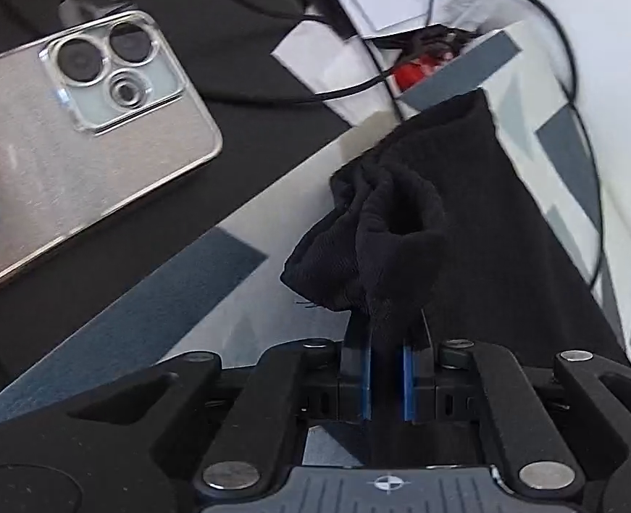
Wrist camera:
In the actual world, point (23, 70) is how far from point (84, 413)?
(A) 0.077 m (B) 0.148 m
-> B
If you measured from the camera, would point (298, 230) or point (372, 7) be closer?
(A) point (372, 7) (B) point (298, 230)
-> B
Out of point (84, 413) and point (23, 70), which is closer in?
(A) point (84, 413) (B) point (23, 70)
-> A
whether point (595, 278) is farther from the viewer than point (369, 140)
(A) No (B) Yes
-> B
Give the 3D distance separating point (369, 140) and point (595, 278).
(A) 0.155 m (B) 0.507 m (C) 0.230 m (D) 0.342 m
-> C
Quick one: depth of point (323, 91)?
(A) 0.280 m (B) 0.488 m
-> A
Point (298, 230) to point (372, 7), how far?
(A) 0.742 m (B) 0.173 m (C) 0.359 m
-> B
